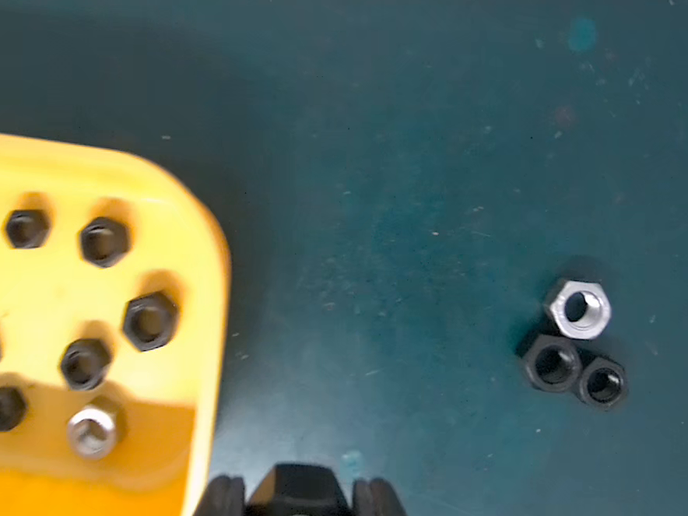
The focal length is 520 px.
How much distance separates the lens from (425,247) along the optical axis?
0.258 m

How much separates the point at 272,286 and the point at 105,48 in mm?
140

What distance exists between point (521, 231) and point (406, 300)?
62 mm

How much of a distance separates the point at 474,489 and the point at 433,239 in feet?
0.370

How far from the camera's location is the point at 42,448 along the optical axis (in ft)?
0.829

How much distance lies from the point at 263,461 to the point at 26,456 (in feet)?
0.391

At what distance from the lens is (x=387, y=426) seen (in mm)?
264

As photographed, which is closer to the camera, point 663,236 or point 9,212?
point 9,212

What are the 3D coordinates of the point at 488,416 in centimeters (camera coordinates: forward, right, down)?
(26.5, 6.6, 6.9)

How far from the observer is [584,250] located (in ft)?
0.857

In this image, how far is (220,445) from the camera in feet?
0.861

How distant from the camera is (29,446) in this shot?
0.828 ft

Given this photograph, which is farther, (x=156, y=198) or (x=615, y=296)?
(x=615, y=296)

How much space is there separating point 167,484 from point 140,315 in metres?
0.076

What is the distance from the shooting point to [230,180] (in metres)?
0.252

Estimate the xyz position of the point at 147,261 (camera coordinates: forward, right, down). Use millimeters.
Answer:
(249, -97, 1)

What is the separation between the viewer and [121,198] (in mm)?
243

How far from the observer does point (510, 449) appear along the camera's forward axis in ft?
0.875

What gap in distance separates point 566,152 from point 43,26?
0.264 metres

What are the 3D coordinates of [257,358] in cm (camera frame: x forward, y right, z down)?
(26.0, -4.4, 4.5)
